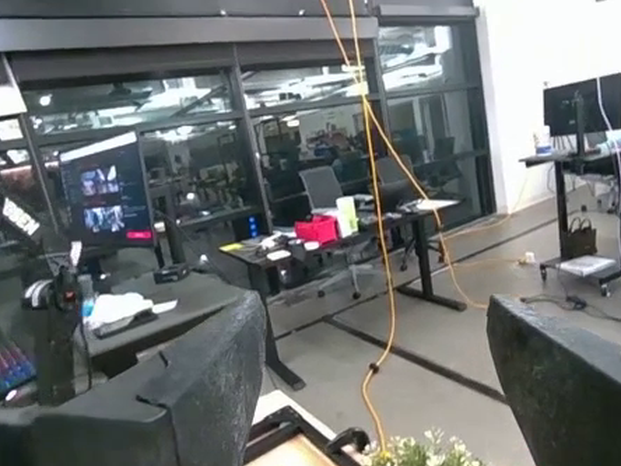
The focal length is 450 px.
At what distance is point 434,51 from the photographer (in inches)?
205.37

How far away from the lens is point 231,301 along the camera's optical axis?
1.329m

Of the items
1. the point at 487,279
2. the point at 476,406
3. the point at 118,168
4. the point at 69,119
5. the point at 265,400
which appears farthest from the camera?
the point at 487,279

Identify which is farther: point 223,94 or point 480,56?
point 480,56

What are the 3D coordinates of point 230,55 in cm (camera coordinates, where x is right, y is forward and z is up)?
(-66.6, 382.9, 148.7)

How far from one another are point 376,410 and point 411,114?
366.4cm

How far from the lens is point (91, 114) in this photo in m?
3.451

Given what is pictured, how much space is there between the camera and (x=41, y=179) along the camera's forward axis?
329.1 centimetres

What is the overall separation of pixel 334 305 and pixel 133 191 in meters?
2.809

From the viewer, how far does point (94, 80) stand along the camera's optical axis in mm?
3434

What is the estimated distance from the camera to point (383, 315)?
351.5cm

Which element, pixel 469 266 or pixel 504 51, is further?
pixel 504 51

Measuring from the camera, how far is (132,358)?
47.00 inches

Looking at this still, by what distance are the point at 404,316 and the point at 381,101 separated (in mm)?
2479

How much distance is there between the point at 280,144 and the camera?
4.145m

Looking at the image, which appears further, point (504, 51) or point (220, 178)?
point (504, 51)

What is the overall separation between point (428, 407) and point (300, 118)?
9.437 ft

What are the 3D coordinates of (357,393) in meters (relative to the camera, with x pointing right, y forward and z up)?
(0.268, 2.545, -0.909)

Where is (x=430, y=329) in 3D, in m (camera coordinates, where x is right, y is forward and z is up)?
(0.844, 3.134, -0.678)

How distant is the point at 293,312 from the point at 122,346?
2.785 meters

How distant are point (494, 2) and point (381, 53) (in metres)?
1.672

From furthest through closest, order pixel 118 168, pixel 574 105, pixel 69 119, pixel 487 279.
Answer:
pixel 487 279 > pixel 69 119 > pixel 574 105 > pixel 118 168

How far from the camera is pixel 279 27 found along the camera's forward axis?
12.928 feet
